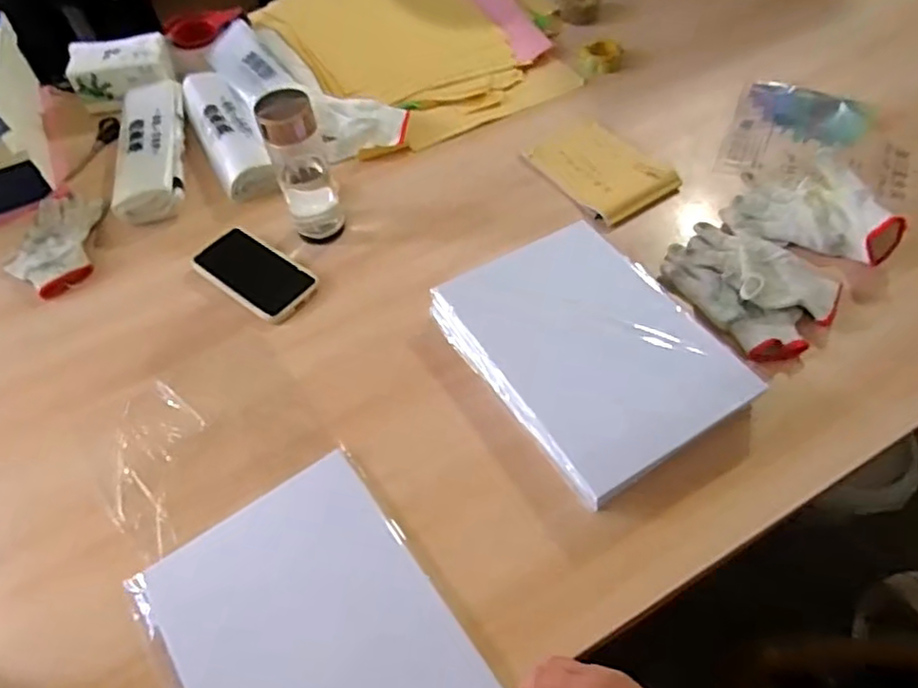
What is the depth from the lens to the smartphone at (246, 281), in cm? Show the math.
Opposite edges: (212, 242), (301, 304)
True size across the view ≈ 13.7 cm
Size in the image = √((301 - 212)² + (304 - 242)²) = 108 px
Focal length ≈ 630 px
Distance from the camera = focal length · true size / size in the image = 630 · 13.7 / 108 = 79.9 cm
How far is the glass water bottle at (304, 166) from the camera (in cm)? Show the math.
Opposite edges: (277, 89), (327, 242)
True size across the view ≈ 20.0 cm
Size in the image = √((327 - 277)² + (242 - 89)²) = 161 px
Distance from the camera = focal length · true size / size in the image = 630 · 20.0 / 161 = 78.3 cm
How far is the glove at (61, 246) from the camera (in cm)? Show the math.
Opposite edges: (100, 199), (43, 299)
True size across the view ≈ 15.6 cm
Size in the image = √((100 - 43)² + (299 - 199)²) = 115 px
Distance from the camera = focal length · true size / size in the image = 630 · 15.6 / 115 = 85.5 cm
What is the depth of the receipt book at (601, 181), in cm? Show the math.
Opposite edges: (523, 153), (681, 184)
True size across the view ≈ 22.7 cm
Size in the image = √((681 - 523)² + (184 - 153)²) = 161 px
Distance from the camera = focal length · true size / size in the image = 630 · 22.7 / 161 = 88.8 cm
